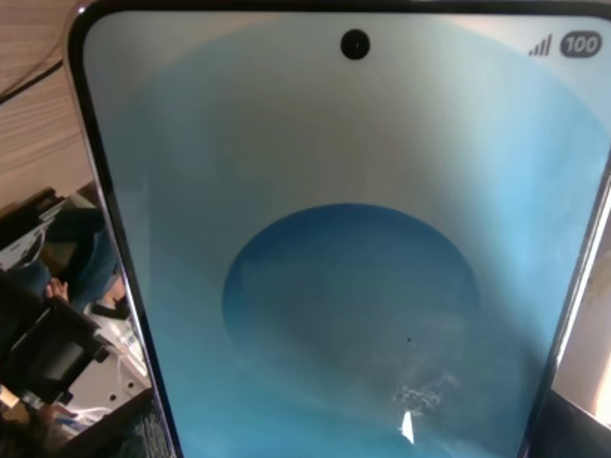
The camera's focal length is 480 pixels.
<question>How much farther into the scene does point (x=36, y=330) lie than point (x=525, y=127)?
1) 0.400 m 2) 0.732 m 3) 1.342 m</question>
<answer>1</answer>
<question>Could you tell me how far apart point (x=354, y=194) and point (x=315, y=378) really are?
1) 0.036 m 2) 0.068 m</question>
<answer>1</answer>
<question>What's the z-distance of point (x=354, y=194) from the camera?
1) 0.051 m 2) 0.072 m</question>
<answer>2</answer>
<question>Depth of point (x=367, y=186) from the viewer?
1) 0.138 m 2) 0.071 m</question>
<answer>2</answer>
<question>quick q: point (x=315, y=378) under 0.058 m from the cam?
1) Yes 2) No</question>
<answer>2</answer>
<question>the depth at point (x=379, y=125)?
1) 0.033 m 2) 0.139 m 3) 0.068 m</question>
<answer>3</answer>
